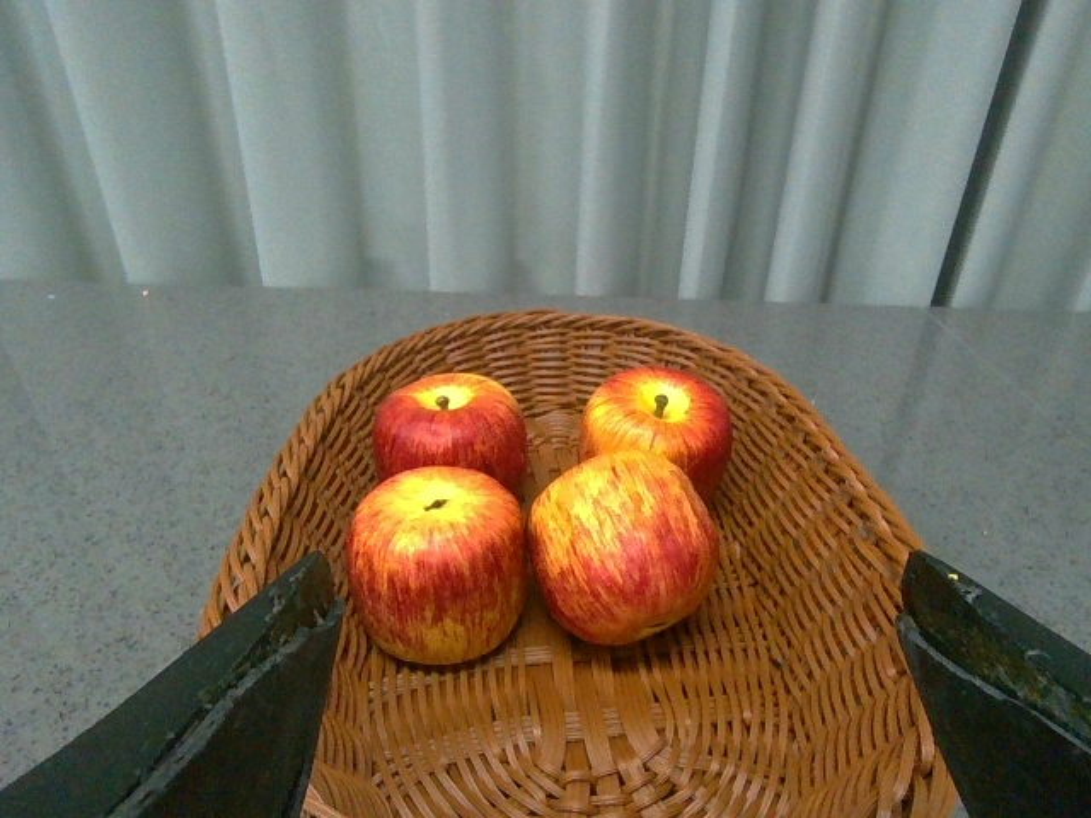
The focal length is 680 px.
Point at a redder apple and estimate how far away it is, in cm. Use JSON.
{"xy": [433, 546], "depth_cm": 22.8}
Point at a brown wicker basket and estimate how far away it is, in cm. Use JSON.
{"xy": [774, 706], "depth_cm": 24.2}
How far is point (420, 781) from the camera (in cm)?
21.8
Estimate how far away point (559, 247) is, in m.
0.660
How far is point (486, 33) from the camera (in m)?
0.552
